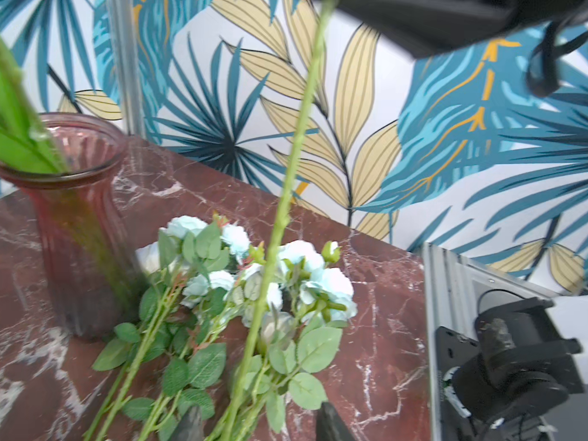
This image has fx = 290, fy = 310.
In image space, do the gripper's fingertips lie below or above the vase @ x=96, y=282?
below
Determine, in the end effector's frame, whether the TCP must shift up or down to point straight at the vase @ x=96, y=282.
down
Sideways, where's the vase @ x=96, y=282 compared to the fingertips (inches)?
6.9 in to the left
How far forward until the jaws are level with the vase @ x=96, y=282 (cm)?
19.9 cm
